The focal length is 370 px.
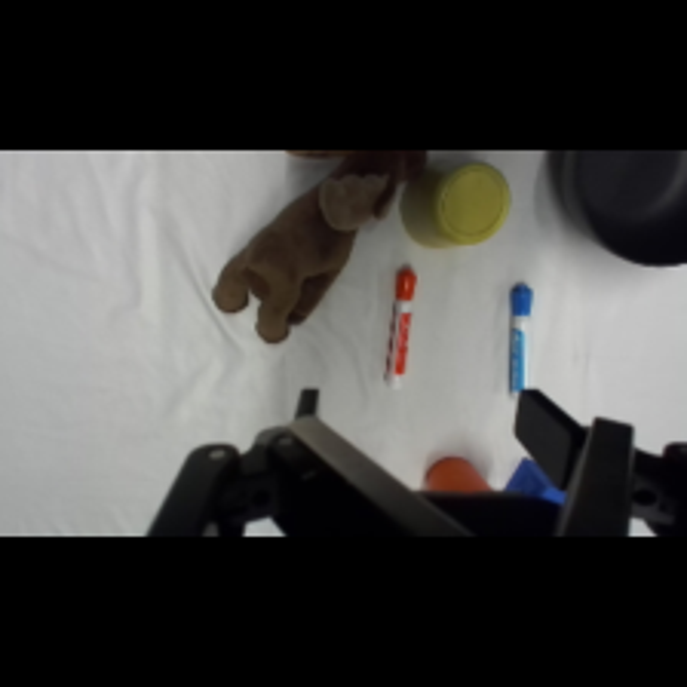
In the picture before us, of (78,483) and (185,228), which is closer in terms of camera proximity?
(185,228)

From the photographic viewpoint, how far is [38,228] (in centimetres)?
34.3

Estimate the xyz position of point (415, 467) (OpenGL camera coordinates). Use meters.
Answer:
(0.083, -0.141, -0.437)

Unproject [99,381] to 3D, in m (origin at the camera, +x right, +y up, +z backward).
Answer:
(-0.259, -0.036, -0.391)

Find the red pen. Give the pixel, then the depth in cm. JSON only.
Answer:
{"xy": [400, 323], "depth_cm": 37.1}

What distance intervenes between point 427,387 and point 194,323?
255 mm

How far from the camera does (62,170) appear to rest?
0.328 m

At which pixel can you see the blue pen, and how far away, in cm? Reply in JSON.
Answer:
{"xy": [519, 338], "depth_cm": 38.2}

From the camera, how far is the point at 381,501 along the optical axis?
0.077 meters

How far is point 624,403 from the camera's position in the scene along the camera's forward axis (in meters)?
0.419

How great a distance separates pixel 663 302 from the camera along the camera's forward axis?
38.6 cm

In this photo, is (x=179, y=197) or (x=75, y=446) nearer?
(x=179, y=197)

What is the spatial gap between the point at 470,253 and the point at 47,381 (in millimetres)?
455

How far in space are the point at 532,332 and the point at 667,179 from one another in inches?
6.99

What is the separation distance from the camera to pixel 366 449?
428 millimetres

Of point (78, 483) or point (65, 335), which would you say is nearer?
point (65, 335)

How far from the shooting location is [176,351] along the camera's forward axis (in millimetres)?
384

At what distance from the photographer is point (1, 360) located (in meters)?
0.380

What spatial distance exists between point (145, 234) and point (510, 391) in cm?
40.2
